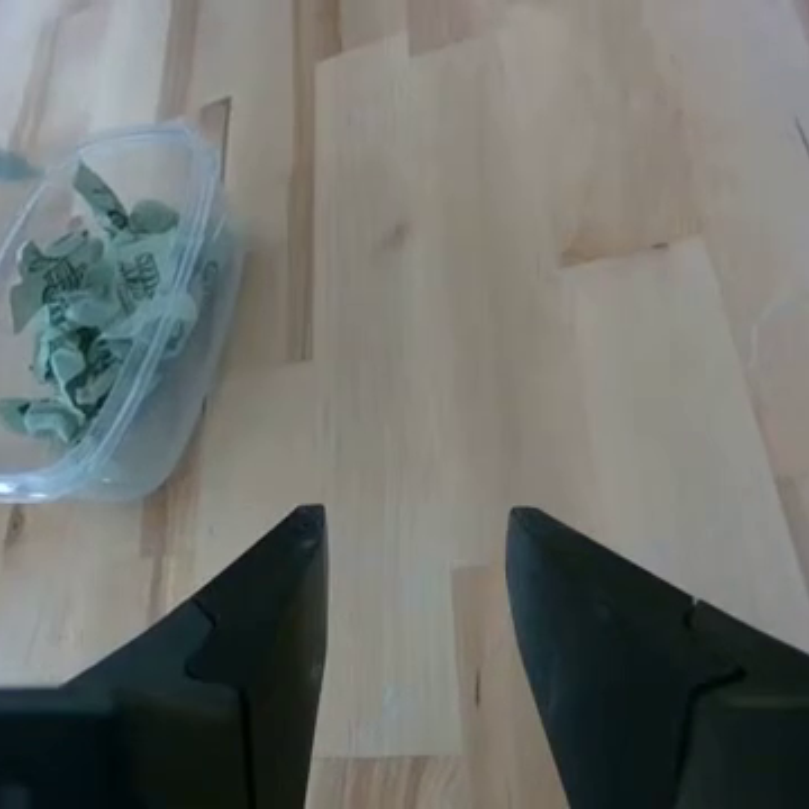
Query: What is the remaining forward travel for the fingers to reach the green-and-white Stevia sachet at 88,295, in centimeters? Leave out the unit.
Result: 15.5
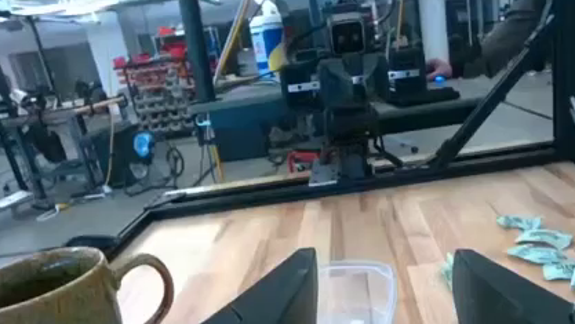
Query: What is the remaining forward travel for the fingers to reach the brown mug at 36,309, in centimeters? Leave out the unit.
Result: 14.3
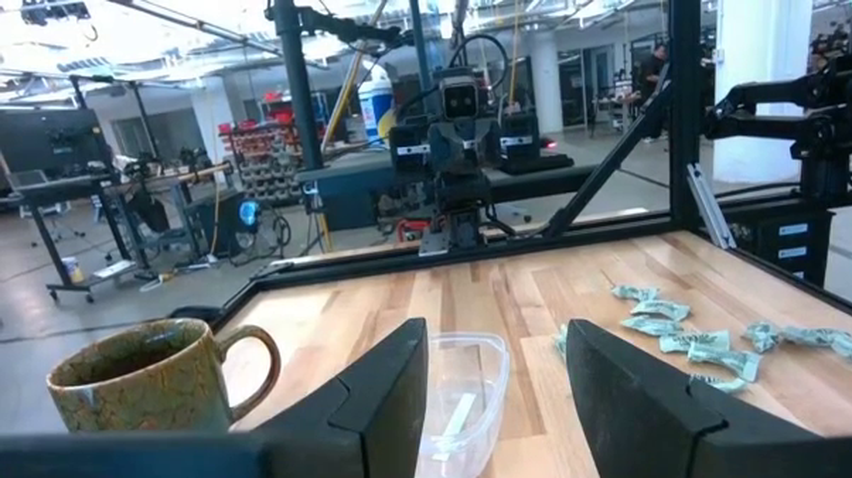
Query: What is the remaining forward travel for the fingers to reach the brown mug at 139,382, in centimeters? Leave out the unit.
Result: 14.2
